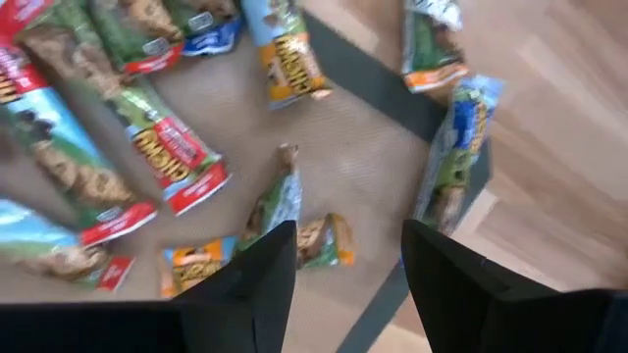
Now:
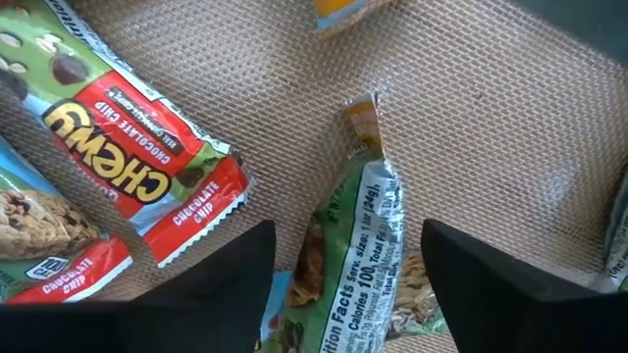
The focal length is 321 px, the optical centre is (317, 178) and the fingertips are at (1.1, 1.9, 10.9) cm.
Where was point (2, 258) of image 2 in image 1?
[88, 206]
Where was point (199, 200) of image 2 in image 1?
[201, 183]
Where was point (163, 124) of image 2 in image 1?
[190, 143]
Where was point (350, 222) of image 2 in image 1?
[276, 201]
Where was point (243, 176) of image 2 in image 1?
[225, 172]
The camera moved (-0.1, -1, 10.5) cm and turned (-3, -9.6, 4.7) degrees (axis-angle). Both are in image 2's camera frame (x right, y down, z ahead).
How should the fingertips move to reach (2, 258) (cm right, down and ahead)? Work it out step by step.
In image 1: (88, 206)
Lens distortion: small
Without the rotation = (88, 206) rotated by (3, 9.6, -4.7) degrees = (164, 202)
Shift in x = 164 - 2 = 162 px
Pixels from centre = 164 - 317 = -153 px
Depth = (focal length × move right - pixels from centre × move ahead) / shift = (321 × (-0.1) - (-153) × 10.5) / 162 = (-32.1 - (-1606.5)) / 162 = 1574.4 / 162 = 9.7 cm
Right of the camera = (x - centre x) × depth / focal length = (2 - 317) × 9.7 / 321 = -9.5 cm
Down from the camera = (y - centre y) × depth / focal length = (258 - 178) × 9.7 / 321 = 2.4 cm
From the fingertips = (right, down, depth) - fingertips = (-9.5, 2.4, 9.7) - (1.1, 1.9, 10.9) = (-10.6, 0.5, -1.2) cm
Between the fingers? no
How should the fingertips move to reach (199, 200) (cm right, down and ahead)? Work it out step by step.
In image 1: (201, 183)
Lens distortion: small
Without the rotation = (201, 183) rotated by (3, 9.6, -4.7) degrees = (259, 173)
Shift in x = 259 - 199 = 60 px
Pixels from centre = 259 - 317 = -58 px
Depth = (focal length × move right - pixels from centre × move ahead) / shift = (321 × (-0.1) - (-58) × 10.5) / 60 = (-32.1 - (-609)) / 60 = 576.9 / 60 = 9.6 cm
Right of the camera = (x - centre x) × depth / focal length = (199 - 317) × 9.6 / 321 = -3.5 cm
Down from the camera = (y - centre y) × depth / focal length = (200 - 178) × 9.6 / 321 = 0.7 cm
From the fingertips = (right, down, depth) - fingertips = (-3.5, 0.7, 9.6) - (1.1, 1.9, 10.9) = (-4.6, -1.2, -1.3) cm
Between the fingers? maybe
